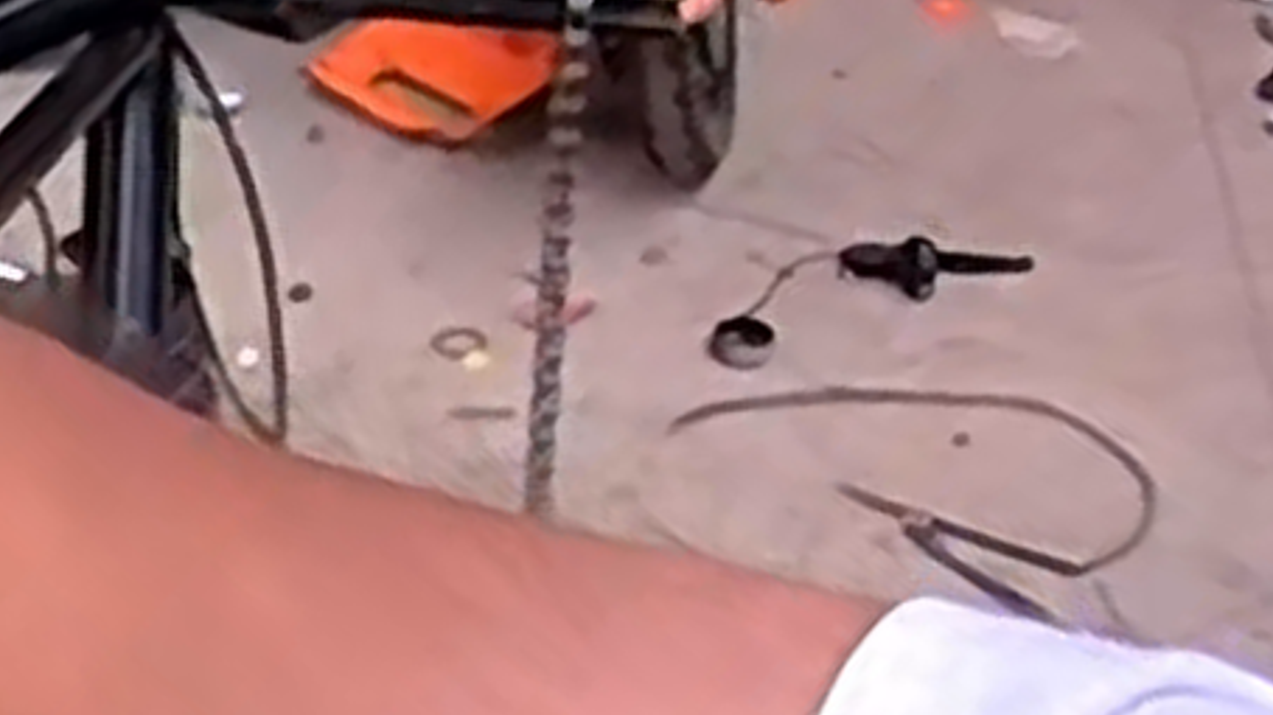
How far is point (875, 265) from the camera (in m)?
1.905
